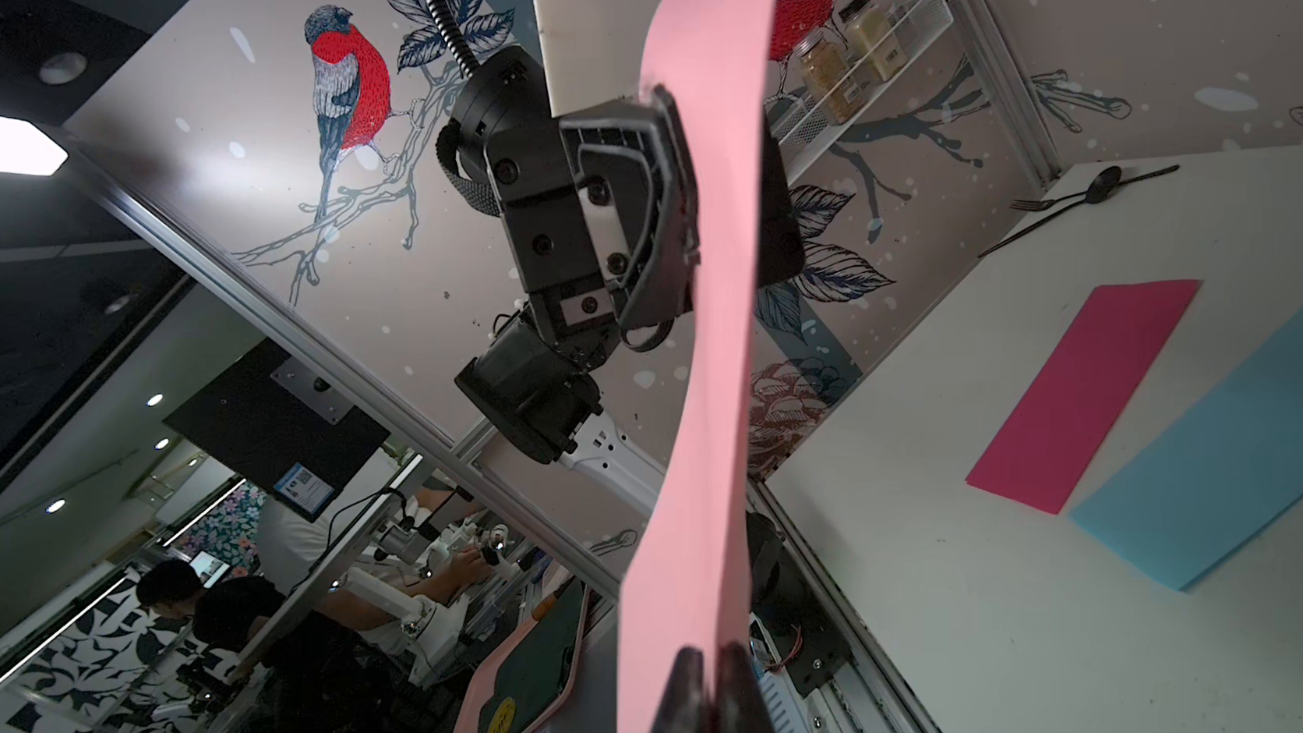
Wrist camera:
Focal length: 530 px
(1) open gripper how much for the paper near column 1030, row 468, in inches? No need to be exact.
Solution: 4
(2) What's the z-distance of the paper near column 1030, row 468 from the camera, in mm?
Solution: 557
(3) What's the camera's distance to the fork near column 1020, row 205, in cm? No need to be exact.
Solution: 86
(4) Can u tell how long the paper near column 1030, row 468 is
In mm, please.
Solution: 295
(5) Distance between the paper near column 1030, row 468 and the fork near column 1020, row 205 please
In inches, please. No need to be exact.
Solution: 20
